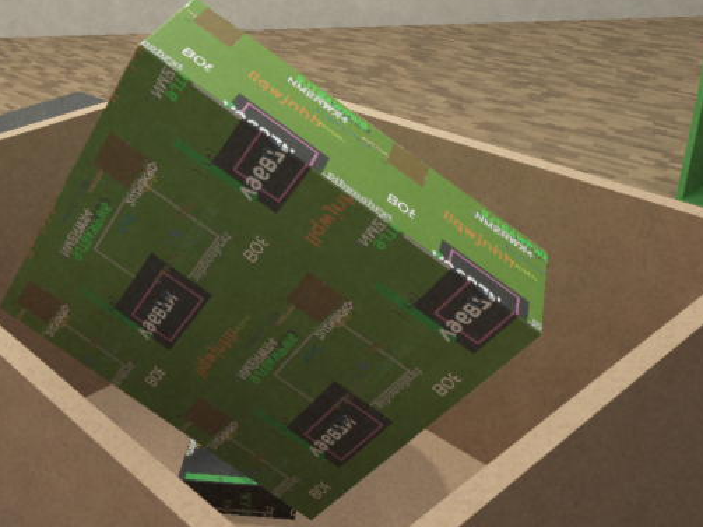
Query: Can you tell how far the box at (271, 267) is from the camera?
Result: about 37.7 cm
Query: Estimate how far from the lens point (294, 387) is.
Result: about 41.3 cm
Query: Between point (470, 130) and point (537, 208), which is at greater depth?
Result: point (470, 130)
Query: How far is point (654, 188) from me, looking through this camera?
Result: about 242.3 cm
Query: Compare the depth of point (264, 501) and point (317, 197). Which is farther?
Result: point (264, 501)
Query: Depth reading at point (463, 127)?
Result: about 281.8 cm
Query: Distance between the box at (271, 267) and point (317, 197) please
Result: about 4.3 cm
